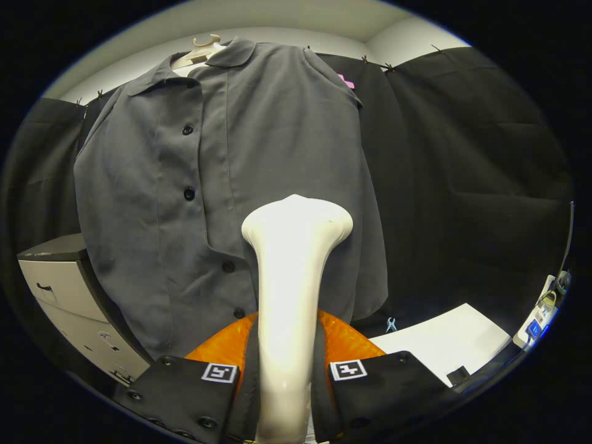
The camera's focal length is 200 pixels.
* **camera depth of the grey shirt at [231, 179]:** 23.1 cm
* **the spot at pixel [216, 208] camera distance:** 23.0 cm
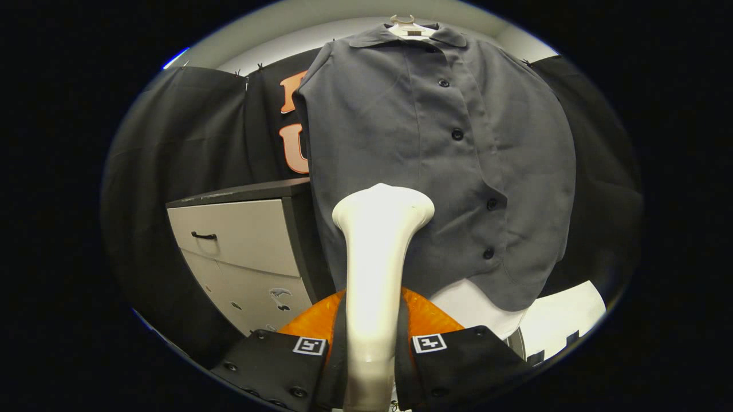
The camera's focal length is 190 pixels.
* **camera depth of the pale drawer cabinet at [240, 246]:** 31.9 cm
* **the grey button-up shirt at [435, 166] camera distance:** 23.0 cm
